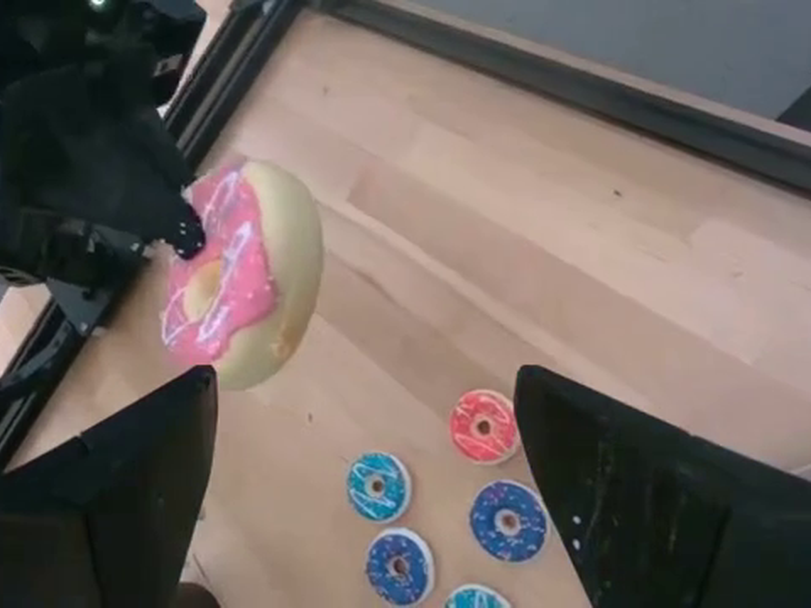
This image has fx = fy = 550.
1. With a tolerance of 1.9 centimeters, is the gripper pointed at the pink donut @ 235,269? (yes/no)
No
